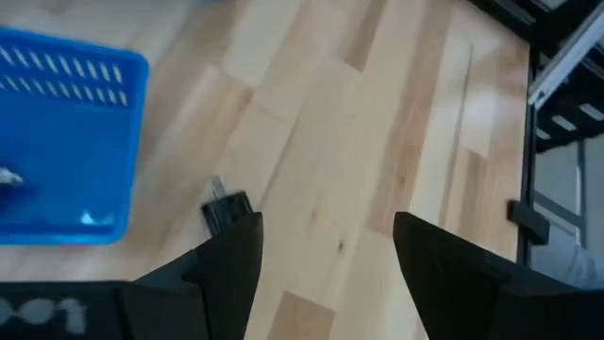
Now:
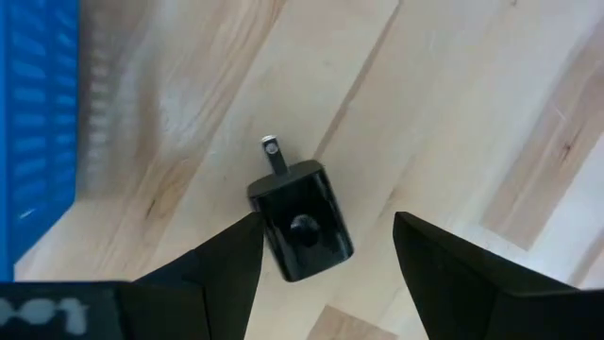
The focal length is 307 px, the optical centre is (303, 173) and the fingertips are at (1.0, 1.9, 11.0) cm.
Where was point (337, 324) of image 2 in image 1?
[293, 306]
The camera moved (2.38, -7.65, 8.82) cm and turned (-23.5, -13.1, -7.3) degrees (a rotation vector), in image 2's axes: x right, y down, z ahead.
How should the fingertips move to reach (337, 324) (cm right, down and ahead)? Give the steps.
Same point in image 1: (293, 306)
Lens distortion: small
Without the rotation = (293, 306) rotated by (23.5, 13.1, 7.3) degrees = (355, 175)
Disparity in y = 175 − 324 = -149 px
Pixels from centre = 175 − 173 = 2 px
Depth = (focal length × move down − pixels from centre × move ahead) / disparity = (307 × (-7.65) − 2 × 8.82) / (-149) = (-2348.55 − 17.64) / (-149) = -2366.19 / (-149) = 15.9 cm
Right of the camera = (x − centre x) × depth / focal length = (337 − 303) × 15.9 / 307 = 1.8 cm
Down from the camera = (y − centre y) × depth / focal length = (324 − 173) × 15.9 / 307 = 7.8 cm
Offset = (right, down, depth) − fingertips = (1.8, 7.8, 15.9) − (1.0, 1.9, 11.0) = (0.8, 5.9, 4.9) cm
Between the fingers? no
